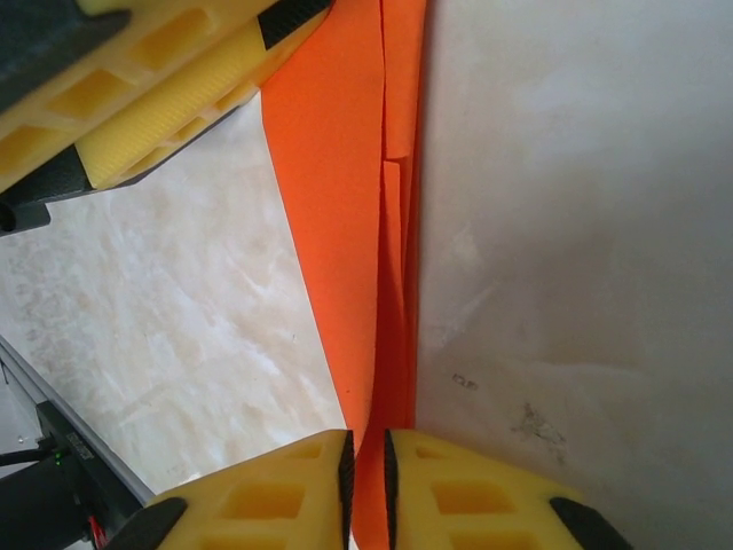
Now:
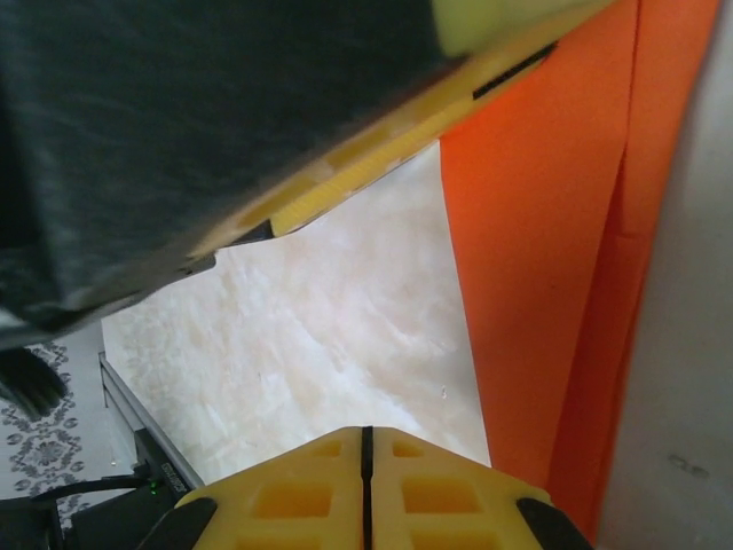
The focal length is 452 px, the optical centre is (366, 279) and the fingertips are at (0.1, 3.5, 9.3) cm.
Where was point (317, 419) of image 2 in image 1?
[199, 374]
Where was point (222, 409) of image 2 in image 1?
[117, 373]
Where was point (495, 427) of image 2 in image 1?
[334, 365]
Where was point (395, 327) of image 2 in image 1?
[252, 280]
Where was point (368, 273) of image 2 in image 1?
[225, 229]
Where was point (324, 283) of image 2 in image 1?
[191, 241]
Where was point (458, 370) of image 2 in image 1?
[303, 315]
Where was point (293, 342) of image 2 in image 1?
[171, 300]
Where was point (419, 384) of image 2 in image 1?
[276, 332]
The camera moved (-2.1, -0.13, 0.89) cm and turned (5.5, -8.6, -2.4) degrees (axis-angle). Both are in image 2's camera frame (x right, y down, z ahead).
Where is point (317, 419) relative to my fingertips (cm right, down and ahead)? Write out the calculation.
Match in image 1: (199, 374)
Lens distortion: small
With the camera's turn undone = (199, 374) rotated by (-5.5, 8.6, 2.4) degrees = (265, 410)
Disparity in x = 265 - 317 = -52 px
Pixels from centre = 265 - 366 = -101 px
Depth = (focal length * move right - pixels from centre * move ahead) / disparity = (452 * (-2.1) - (-101) * 0.89) / (-52) = (-949.2 - (-89.89)) / (-52) = -859.31 / (-52) = 16.5 cm
Right of the camera = (x - centre x) * depth / focal length = (317 - 366) * 16.5 / 452 = -1.8 cm
Down from the camera = (y - centre y) * depth / focal length = (419 - 279) * 16.5 / 452 = 5.1 cm
Offset = (right, down, depth) - fingertips = (-1.8, 5.1, 16.5) - (0.1, 3.5, 9.3) = (-1.9, 1.6, 7.2) cm
Between the fingers? no
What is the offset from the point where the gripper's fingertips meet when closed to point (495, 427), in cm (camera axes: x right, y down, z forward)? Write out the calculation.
Match in image 1: (334, 365)
Lens distortion: small
With the camera's turn undone = (334, 365) rotated by (-5.5, 8.6, 2.4) degrees = (397, 411)
Disparity in x = 397 - 495 = -98 px
Pixels from centre = 397 - 366 = 31 px
Depth = (focal length * move right - pixels from centre * move ahead) / disparity = (452 * (-2.1) - 31 * 0.89) / (-98) = (-949.2 - 27.59) / (-98) = -976.79 / (-98) = 10.0 cm
Right of the camera = (x - centre x) * depth / focal length = (495 - 366) * 10.0 / 452 = 2.9 cm
Down from the camera = (y - centre y) * depth / focal length = (427 - 279) * 10.0 / 452 = 3.3 cm
Offset = (right, down, depth) - fingertips = (2.9, 3.3, 10.0) - (0.1, 3.5, 9.3) = (2.8, -0.2, 0.7) cm
Between the fingers? maybe
